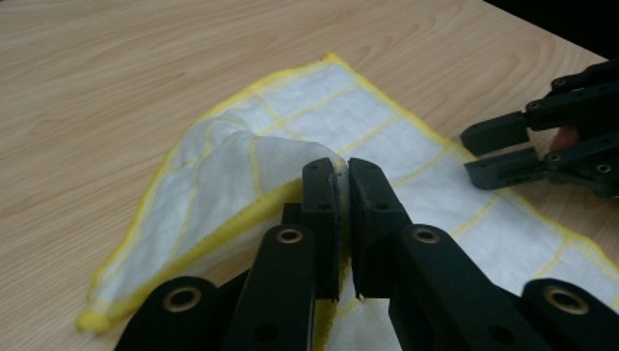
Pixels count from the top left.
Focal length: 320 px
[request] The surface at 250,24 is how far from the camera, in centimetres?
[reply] 31.9 cm
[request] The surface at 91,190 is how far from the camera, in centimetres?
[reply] 18.8 cm
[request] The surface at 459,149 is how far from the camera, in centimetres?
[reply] 23.8 cm
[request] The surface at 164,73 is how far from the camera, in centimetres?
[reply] 26.0 cm
